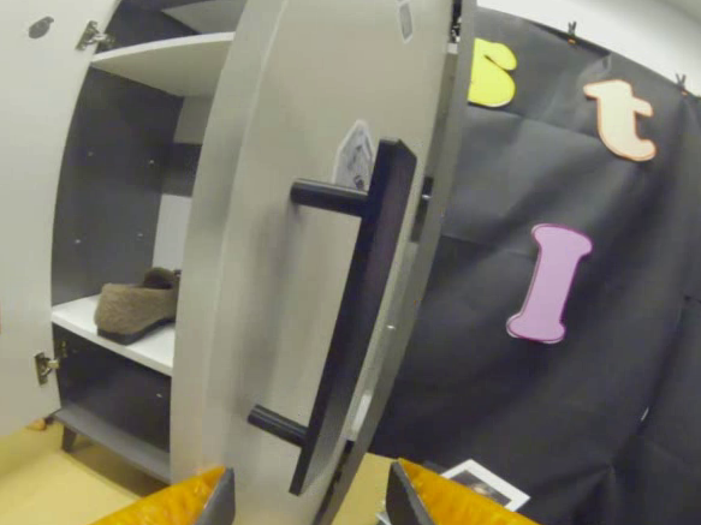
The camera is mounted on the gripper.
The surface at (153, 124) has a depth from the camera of 24.0 inches.
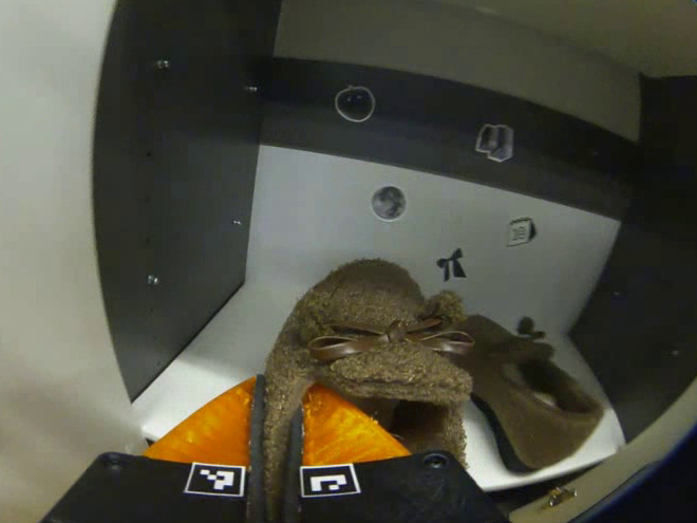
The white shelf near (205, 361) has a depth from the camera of 10.4 inches.
